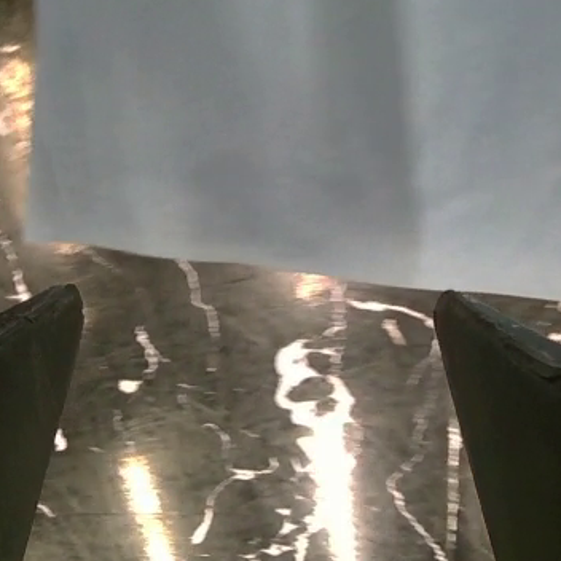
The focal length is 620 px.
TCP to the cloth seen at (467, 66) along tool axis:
58 millimeters
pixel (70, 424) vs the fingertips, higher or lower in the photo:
lower
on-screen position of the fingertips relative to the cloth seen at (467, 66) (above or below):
below
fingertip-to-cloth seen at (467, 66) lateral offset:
55 millimeters to the right
